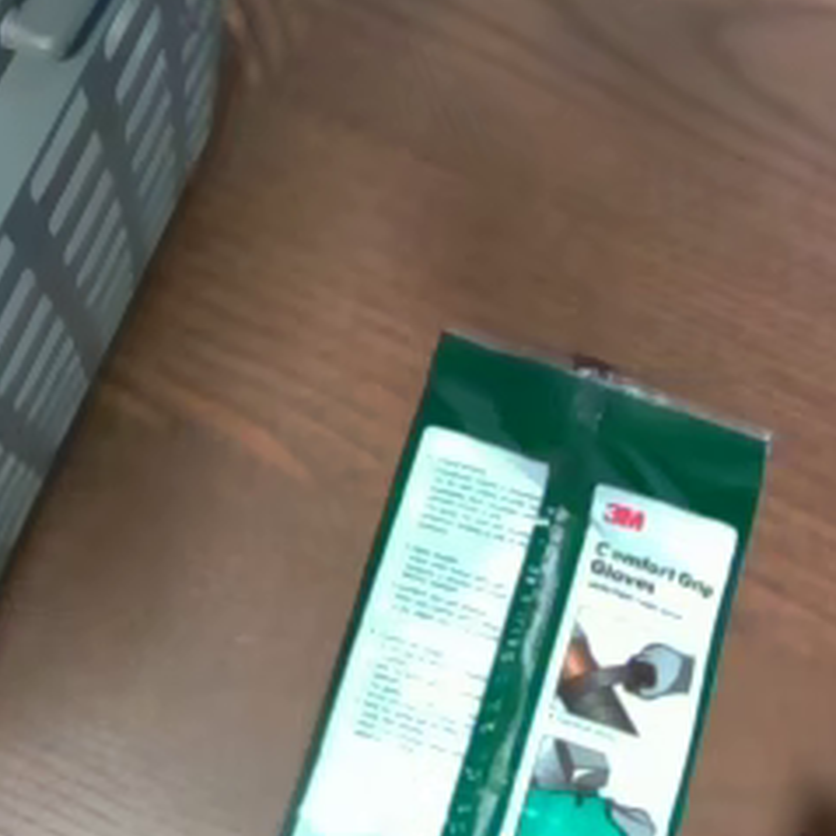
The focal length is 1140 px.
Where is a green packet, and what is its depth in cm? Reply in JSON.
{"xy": [484, 820], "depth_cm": 40.4}
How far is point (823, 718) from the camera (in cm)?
43.5
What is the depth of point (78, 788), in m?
0.41
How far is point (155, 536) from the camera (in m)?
0.43
